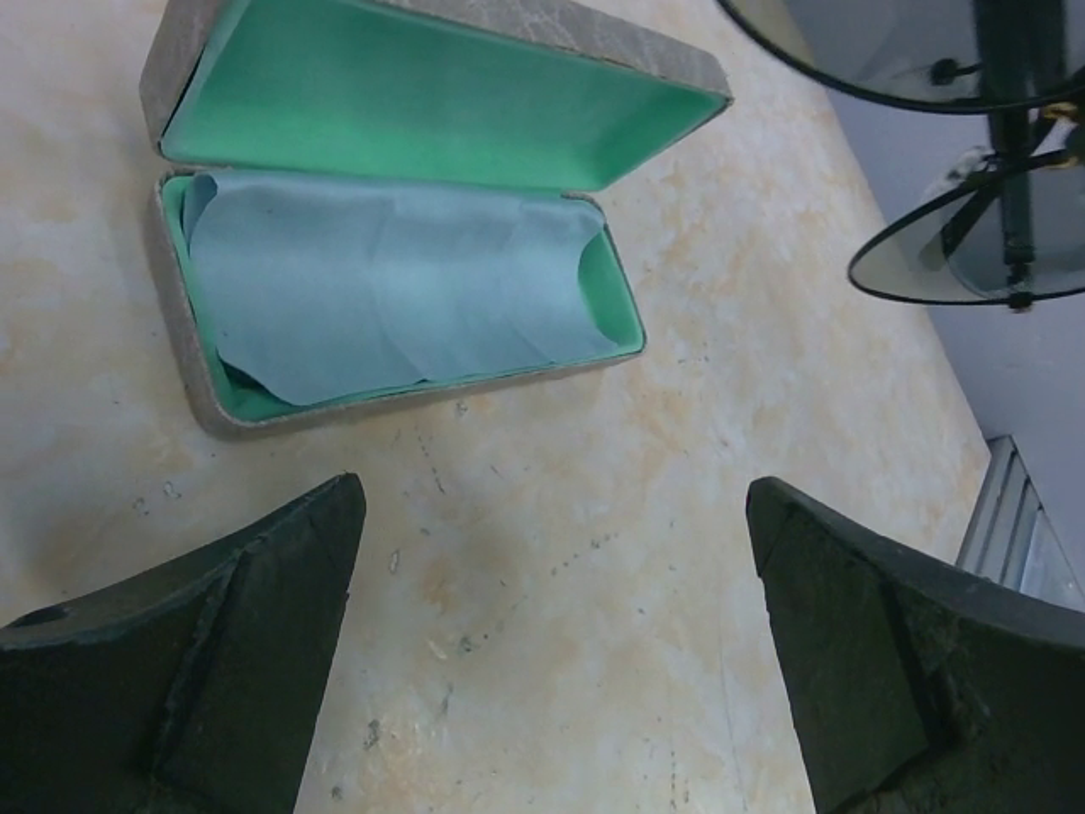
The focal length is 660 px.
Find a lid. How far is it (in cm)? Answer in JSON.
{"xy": [529, 94], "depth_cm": 17.6}
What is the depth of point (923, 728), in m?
0.078
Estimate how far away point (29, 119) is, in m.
0.152
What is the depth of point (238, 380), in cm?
15.3
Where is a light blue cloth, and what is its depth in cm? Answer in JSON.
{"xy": [344, 287], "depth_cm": 18.7}
